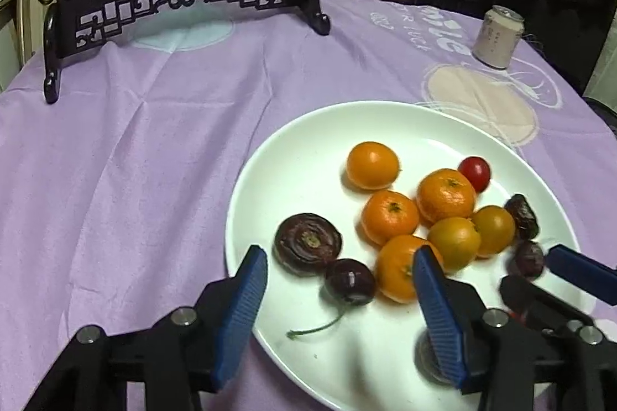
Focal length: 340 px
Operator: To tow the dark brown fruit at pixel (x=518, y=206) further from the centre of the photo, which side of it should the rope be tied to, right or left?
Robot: Right
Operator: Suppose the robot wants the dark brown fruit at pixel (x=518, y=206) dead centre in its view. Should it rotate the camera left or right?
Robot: Right
